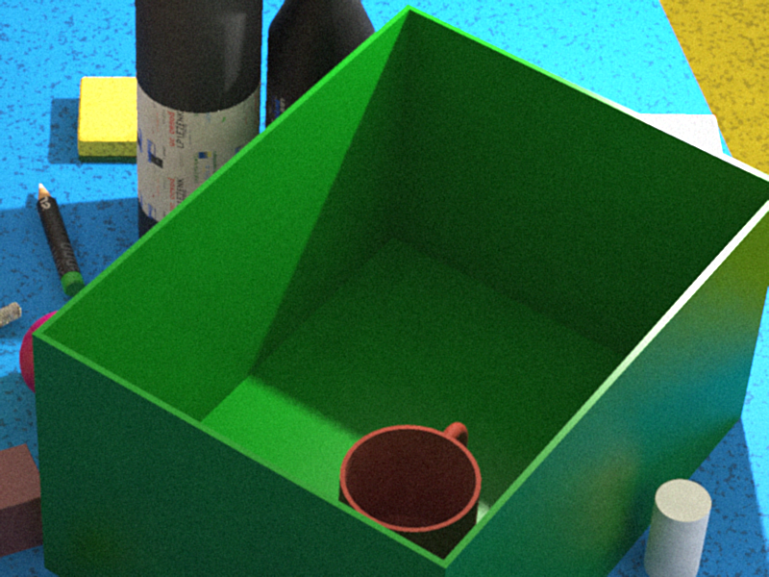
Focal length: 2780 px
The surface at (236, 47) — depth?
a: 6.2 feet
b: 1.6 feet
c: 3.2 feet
a
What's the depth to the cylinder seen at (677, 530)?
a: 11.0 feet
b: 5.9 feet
b
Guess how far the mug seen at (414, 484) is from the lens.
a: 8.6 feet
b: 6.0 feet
b
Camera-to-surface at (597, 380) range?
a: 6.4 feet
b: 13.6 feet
a
